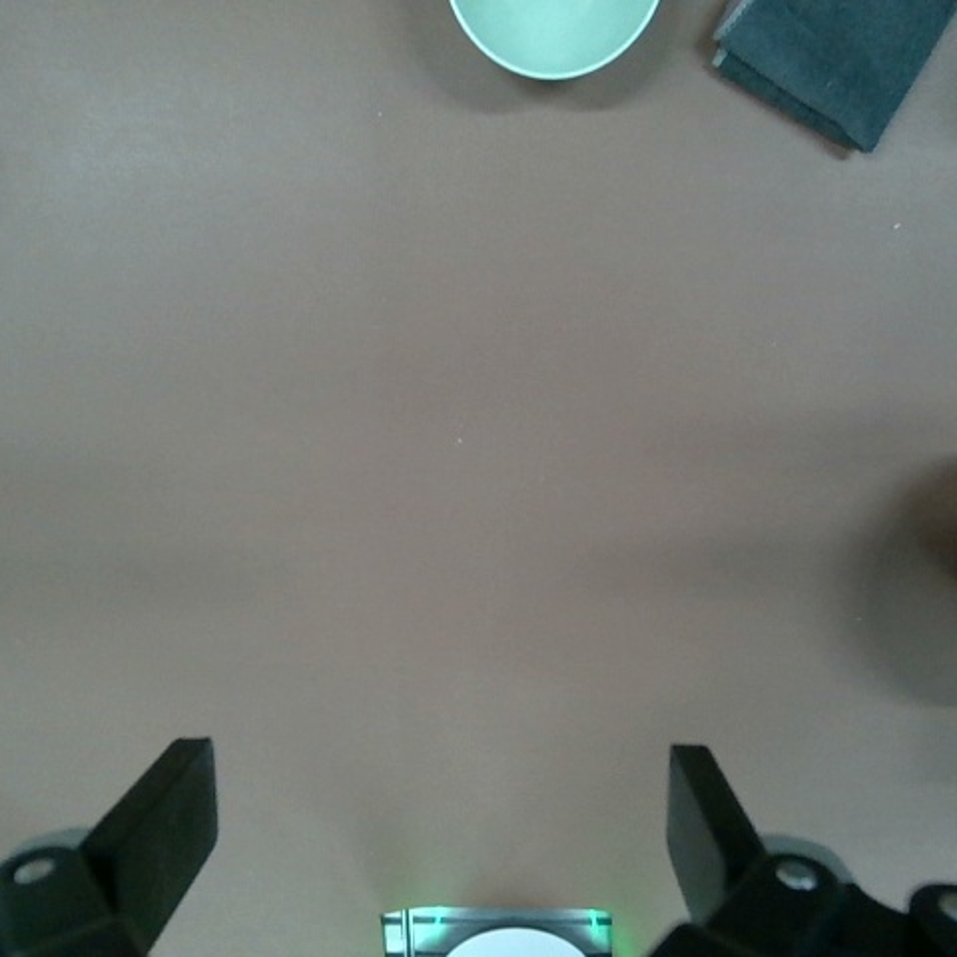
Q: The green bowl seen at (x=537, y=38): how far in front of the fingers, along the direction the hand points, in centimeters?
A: 32.3
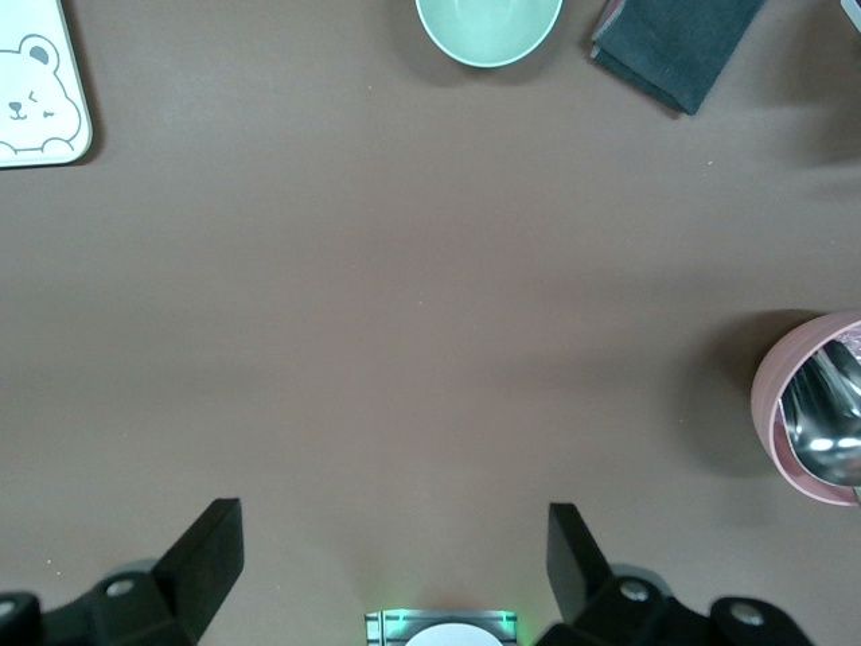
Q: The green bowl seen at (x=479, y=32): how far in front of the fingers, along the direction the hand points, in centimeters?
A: 33.2
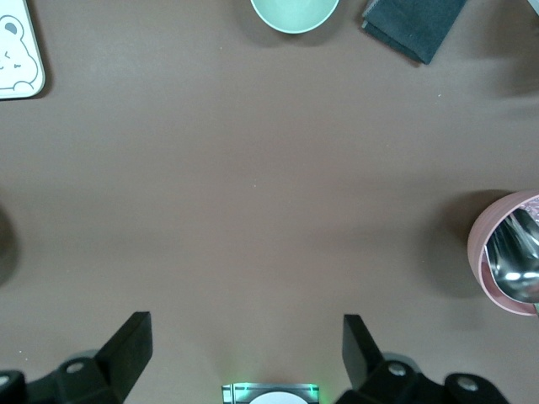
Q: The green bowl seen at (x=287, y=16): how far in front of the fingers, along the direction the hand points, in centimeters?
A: 32.3
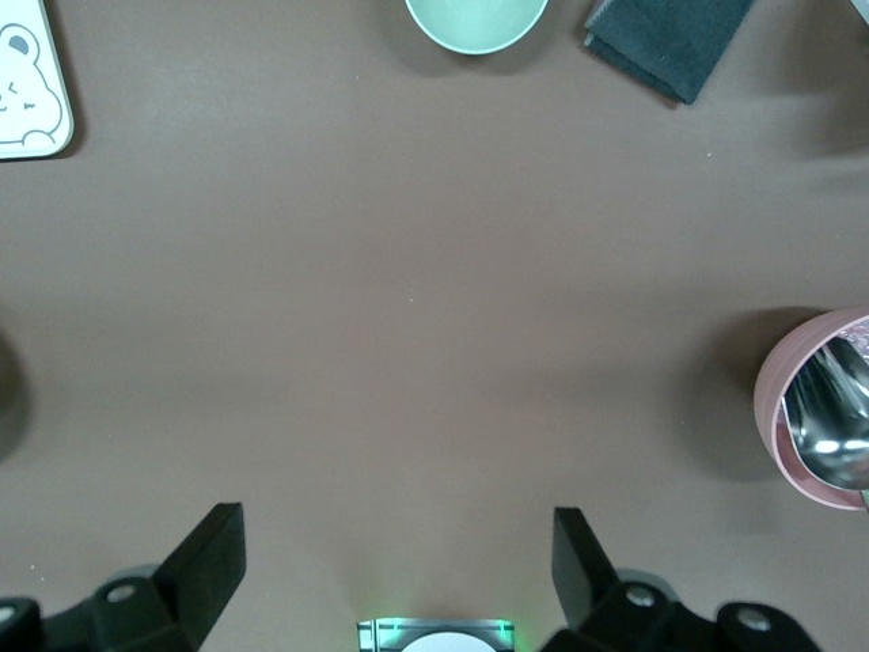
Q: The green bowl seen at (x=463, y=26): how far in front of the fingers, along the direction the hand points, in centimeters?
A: 32.3
